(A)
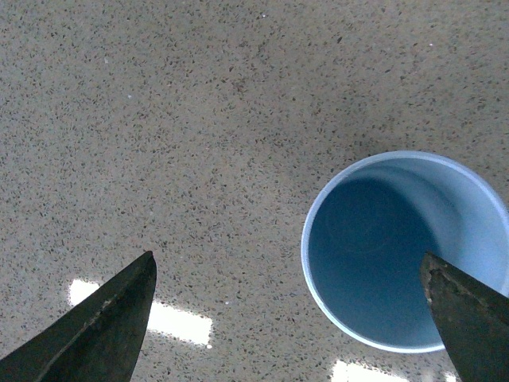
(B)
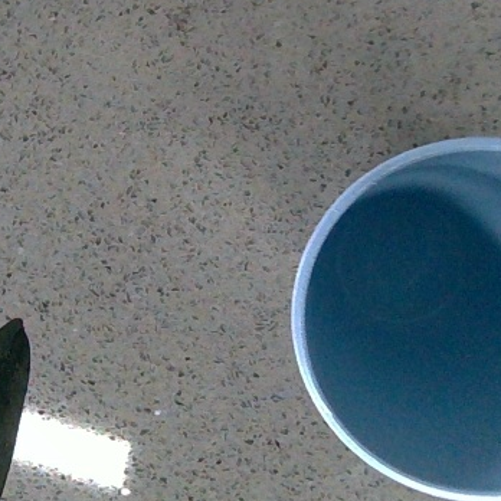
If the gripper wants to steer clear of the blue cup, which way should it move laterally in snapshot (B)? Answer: left
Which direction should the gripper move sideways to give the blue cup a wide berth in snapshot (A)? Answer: left
